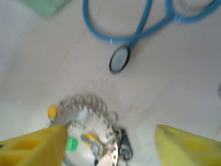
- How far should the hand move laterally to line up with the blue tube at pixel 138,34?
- right by 4.0 cm
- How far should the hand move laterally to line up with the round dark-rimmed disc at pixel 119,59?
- right by 1.3 cm
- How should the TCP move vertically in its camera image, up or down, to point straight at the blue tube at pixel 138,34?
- up
